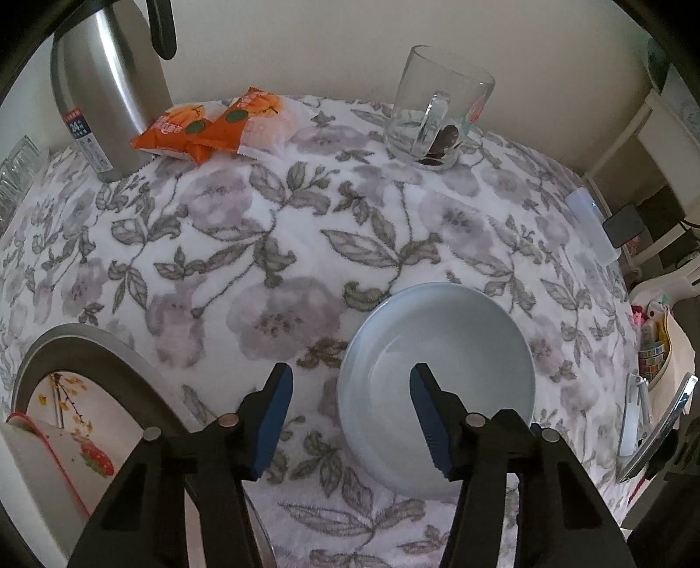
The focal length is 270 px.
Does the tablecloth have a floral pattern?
Yes, flowers and leaves.
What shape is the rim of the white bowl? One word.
Round
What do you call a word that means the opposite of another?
An antonym
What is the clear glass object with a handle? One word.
Mug
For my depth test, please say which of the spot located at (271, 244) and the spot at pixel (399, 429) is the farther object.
The spot located at (271, 244).
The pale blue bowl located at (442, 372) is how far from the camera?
15.6 cm.
